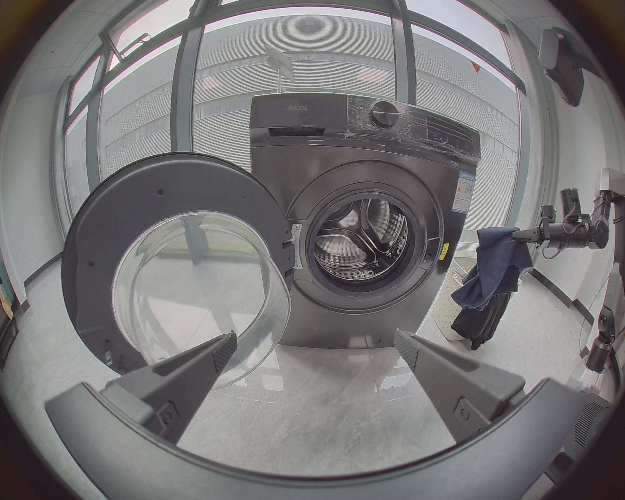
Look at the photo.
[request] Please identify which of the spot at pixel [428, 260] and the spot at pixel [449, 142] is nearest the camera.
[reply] The spot at pixel [449, 142]
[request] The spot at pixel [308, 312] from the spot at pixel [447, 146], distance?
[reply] About 611 mm
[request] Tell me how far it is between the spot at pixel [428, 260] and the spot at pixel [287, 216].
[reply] About 420 mm
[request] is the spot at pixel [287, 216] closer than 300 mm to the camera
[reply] No
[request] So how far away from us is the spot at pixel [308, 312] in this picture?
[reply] About 540 mm
